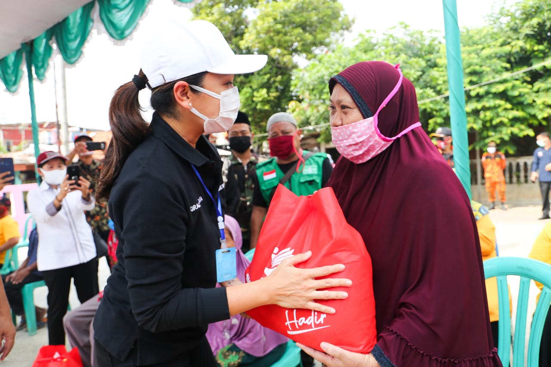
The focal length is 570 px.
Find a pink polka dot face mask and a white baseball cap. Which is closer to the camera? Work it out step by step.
Pink polka dot face mask: at (365, 134), depth: about 125.9 cm
White baseball cap: at (192, 53), depth: about 113.0 cm
Depths: 113.0 < 125.9
Closer: white baseball cap
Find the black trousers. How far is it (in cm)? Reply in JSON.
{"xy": [181, 361], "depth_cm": 119.9}
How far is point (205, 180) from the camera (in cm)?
122.6
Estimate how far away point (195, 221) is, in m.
1.127
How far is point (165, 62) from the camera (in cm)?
112.8
